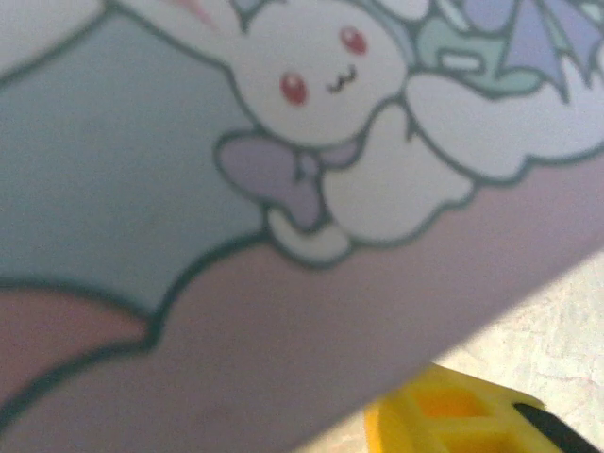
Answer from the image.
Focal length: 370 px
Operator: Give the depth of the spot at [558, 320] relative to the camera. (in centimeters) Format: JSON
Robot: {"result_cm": 13.7}
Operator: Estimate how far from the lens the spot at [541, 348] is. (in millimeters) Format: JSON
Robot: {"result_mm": 132}
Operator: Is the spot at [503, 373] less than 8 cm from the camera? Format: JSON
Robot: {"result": false}
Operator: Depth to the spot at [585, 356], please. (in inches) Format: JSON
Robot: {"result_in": 5.5}
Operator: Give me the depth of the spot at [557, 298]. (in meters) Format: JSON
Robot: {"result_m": 0.137}
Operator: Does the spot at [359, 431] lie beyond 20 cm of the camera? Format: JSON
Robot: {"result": false}
